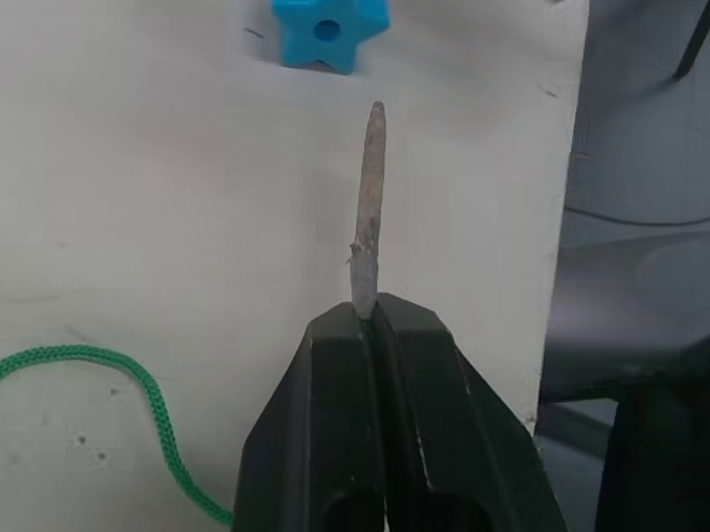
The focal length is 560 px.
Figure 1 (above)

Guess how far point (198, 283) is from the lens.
121 millimetres.
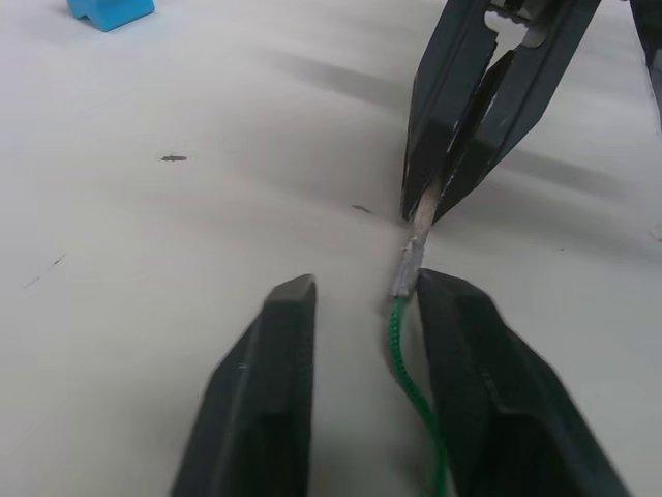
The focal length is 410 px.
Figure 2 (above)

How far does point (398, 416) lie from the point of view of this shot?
87 millimetres.
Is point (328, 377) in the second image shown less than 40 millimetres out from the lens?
No.
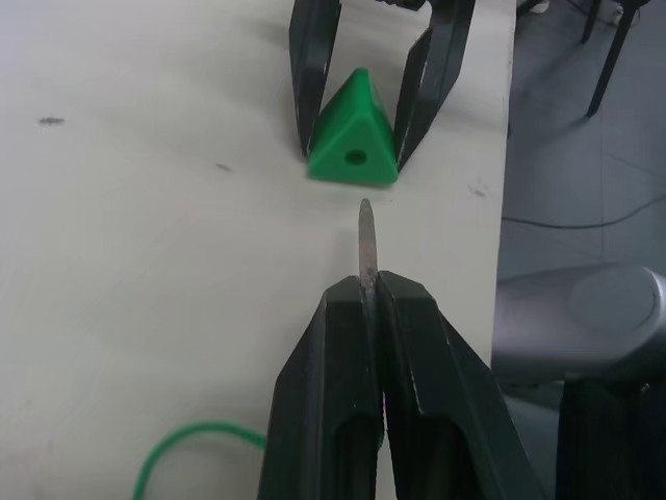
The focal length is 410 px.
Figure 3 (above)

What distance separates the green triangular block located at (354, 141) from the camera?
139 millimetres.
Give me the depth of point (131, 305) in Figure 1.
116 millimetres.
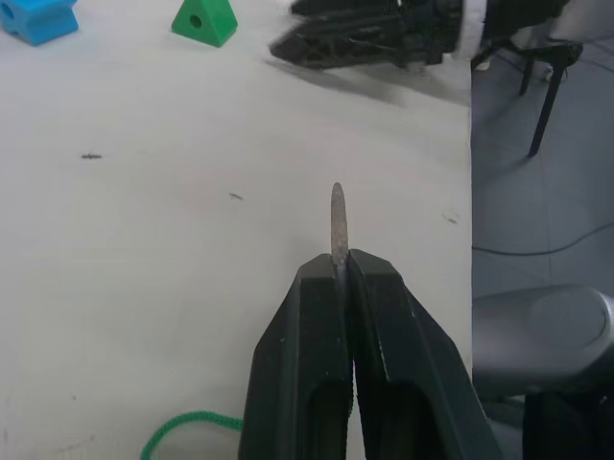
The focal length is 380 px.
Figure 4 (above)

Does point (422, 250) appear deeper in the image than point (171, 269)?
Yes.
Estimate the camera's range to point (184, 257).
135 millimetres.
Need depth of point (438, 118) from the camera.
222 millimetres.
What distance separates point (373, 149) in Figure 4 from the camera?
194 millimetres.
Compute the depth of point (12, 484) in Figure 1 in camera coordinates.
99 millimetres.
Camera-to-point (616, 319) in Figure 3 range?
287 millimetres.
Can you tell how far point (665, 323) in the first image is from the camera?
332 millimetres.
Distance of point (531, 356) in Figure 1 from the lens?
137 millimetres.
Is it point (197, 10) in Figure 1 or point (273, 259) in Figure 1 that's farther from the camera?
Point (197, 10) in Figure 1.
